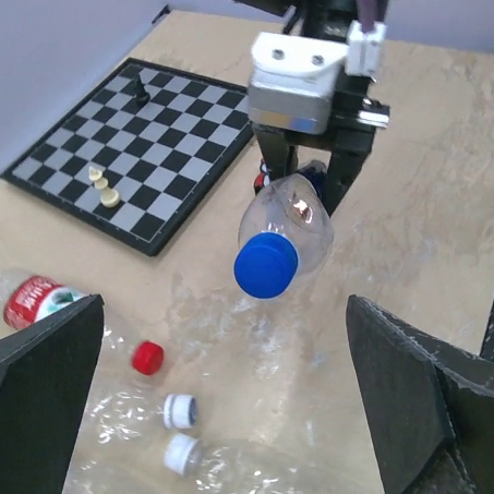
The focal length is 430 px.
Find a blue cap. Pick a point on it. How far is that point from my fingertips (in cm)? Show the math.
Where the fingertips would meet: pixel (223, 306), depth ≈ 14.8 cm
Blue cap: pixel (267, 260), depth ≈ 21.0 cm
Forward = object depth - fingertip depth = 21.0 - 14.8 = 6.2 cm
Right of the fingertips ≈ 1.8 cm
Down from the fingertips ≈ -1.2 cm
Distance = √(forward² + right² + down²) = √(6.2² + 1.8² + (-1.2)²) = 6.6 cm
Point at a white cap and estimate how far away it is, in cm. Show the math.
Position in the image: (180, 406)
Opposite edges: (178, 427), (181, 395)
Apparent span = √((181 - 178)² + (427 - 395)²) = 32 px
Real span ≈ 2.8 cm
Depth = focal length × real span / apparent span = 430 × 2.8 / 32 = 37.6 cm
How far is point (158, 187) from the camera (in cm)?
57.3
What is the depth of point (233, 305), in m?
0.481
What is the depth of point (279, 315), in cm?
46.6
